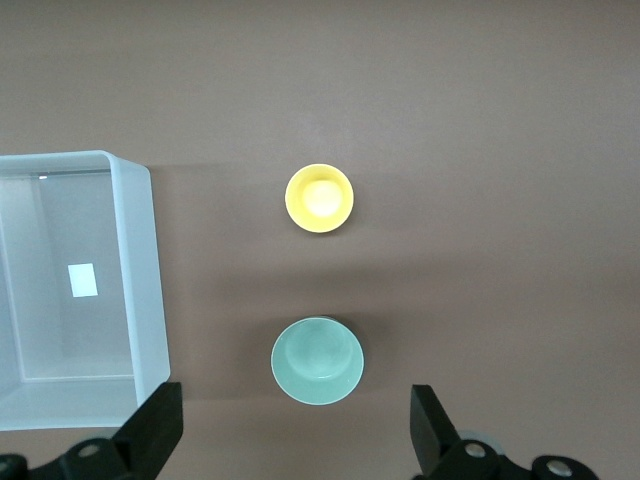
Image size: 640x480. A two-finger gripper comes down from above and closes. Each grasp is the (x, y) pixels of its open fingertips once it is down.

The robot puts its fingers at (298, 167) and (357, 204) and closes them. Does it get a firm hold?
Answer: Yes

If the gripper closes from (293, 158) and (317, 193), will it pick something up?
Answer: Yes

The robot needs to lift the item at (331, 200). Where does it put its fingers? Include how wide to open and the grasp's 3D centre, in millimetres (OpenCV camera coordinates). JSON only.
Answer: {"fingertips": [[290, 176], [357, 193]], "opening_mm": 90, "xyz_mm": [1, -77, 503]}

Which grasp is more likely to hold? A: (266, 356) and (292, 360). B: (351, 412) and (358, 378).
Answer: A

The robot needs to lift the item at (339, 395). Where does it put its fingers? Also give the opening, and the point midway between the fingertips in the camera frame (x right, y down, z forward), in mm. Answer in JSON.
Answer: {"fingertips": [[322, 371], [341, 405]], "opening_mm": 56, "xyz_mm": [12, 199, 534]}

